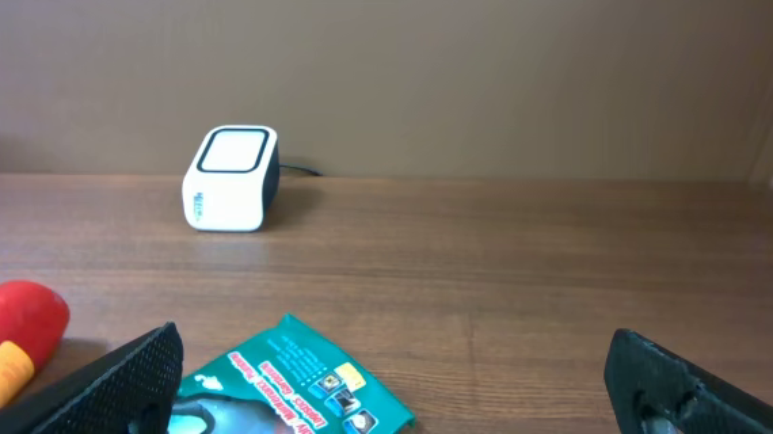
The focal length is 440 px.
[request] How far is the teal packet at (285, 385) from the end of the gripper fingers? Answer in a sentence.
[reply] Measured from the fingertips, the teal packet at (285, 385) is 221 millimeters away.
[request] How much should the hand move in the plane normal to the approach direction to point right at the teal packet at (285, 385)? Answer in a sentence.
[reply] Aligning the claw with the teal packet at (285, 385) in the gripper's frame takes 71 millimeters left and 162 millimeters down.
